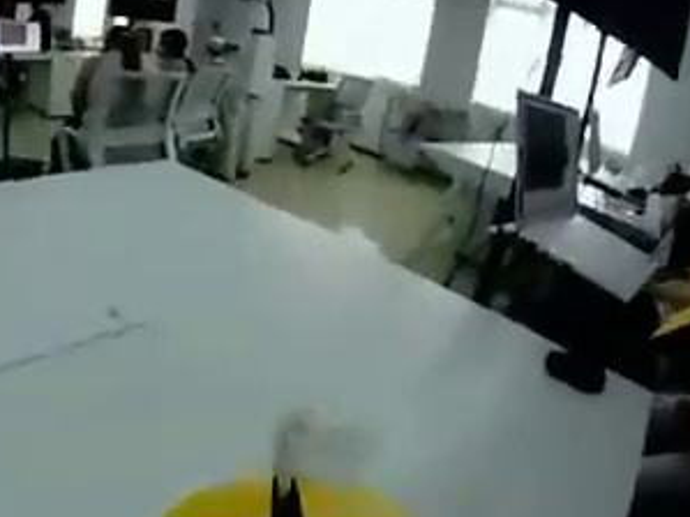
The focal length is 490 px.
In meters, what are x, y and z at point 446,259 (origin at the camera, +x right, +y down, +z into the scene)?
(0.677, 0.009, 3.212)

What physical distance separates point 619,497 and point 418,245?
9.647ft

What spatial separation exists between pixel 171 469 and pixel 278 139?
4730 millimetres

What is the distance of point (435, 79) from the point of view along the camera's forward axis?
4826 millimetres

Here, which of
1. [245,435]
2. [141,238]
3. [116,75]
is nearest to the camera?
[245,435]

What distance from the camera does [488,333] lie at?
718 millimetres

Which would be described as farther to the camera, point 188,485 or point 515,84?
point 515,84

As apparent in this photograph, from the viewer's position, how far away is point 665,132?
3.605 meters

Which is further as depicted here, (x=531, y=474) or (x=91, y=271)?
(x=91, y=271)

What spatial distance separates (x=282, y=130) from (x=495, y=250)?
4034 millimetres

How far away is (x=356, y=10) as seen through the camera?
5.151 meters

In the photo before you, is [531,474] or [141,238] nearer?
[531,474]

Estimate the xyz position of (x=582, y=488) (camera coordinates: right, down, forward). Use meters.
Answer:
(0.263, 0.244, 0.441)

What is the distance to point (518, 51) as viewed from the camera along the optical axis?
170.13 inches

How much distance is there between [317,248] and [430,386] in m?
0.386

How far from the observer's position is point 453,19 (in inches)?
180.69

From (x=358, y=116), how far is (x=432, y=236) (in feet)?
5.633

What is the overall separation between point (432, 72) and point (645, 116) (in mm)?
2235

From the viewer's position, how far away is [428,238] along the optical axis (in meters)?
3.497

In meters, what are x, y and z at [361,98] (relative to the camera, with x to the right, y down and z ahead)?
(0.184, -1.585, 4.684)

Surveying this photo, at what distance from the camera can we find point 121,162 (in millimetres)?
2253

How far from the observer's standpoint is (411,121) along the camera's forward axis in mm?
4703

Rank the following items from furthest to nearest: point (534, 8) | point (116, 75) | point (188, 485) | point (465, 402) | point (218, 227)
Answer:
point (534, 8)
point (116, 75)
point (218, 227)
point (465, 402)
point (188, 485)
